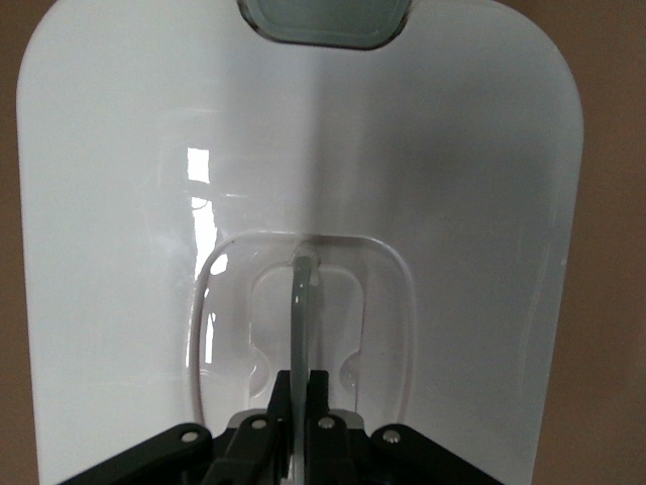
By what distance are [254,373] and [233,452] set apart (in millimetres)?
73

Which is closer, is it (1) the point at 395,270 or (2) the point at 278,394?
(2) the point at 278,394

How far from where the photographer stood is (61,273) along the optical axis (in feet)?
0.54

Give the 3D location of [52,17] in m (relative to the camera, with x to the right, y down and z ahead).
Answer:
(-0.105, -0.088, 0.150)

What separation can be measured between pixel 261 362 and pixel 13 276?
0.11 m

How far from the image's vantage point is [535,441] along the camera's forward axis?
0.20 m

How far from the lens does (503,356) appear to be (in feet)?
0.62

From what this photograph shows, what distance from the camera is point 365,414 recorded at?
18.2 centimetres

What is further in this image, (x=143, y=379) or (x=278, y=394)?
(x=143, y=379)

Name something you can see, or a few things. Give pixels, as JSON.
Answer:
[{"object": "clear recessed handle", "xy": [300, 304]}]

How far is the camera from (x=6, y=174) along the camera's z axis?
158 millimetres

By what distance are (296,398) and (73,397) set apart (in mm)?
108

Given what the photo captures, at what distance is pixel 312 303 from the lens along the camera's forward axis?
16.9 cm

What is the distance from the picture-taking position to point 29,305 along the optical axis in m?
0.17

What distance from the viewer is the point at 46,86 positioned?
0.15 metres

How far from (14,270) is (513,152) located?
0.22 meters

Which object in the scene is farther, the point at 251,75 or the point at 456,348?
the point at 456,348

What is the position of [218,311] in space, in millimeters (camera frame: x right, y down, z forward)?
(-46, 28, 168)
